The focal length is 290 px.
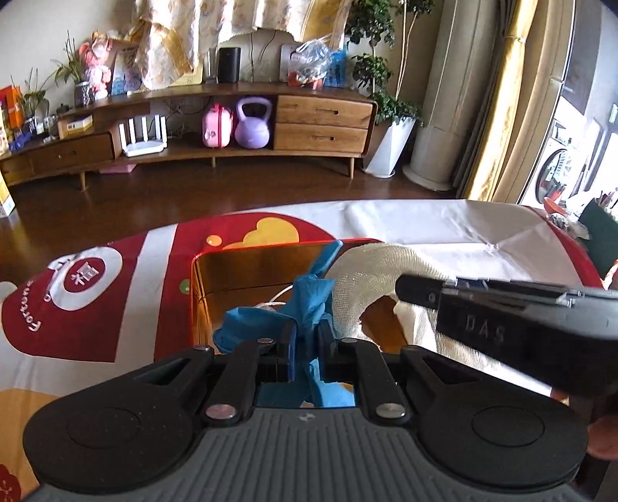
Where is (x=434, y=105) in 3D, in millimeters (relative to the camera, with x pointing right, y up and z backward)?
(745, 876, -1388)

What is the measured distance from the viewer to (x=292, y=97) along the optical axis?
121.5cm

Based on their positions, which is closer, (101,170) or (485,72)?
(485,72)

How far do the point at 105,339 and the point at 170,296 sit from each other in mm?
81

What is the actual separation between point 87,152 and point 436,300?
5.273 ft

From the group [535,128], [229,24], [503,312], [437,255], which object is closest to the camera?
[503,312]

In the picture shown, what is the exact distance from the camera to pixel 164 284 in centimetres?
27.5

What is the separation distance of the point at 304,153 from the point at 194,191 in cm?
59.6

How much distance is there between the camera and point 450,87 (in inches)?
49.83

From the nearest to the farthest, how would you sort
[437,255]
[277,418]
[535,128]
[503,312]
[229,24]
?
[277,418] → [503,312] → [437,255] → [229,24] → [535,128]

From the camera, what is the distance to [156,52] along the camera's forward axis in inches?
41.07

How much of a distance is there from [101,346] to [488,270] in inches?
18.91

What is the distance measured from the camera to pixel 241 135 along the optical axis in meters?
1.32

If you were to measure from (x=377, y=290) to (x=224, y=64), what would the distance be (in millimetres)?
1555

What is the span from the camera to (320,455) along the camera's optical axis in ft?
0.15

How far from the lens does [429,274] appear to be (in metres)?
0.17

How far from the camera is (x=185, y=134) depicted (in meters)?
1.46

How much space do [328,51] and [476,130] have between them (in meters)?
0.92

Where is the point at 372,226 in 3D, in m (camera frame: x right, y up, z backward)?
(0.092, 0.042, -0.394)

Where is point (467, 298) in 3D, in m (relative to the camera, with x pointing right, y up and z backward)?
(0.065, -0.017, -0.103)

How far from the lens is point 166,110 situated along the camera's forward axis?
134.1cm

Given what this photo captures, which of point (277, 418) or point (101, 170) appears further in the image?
point (101, 170)
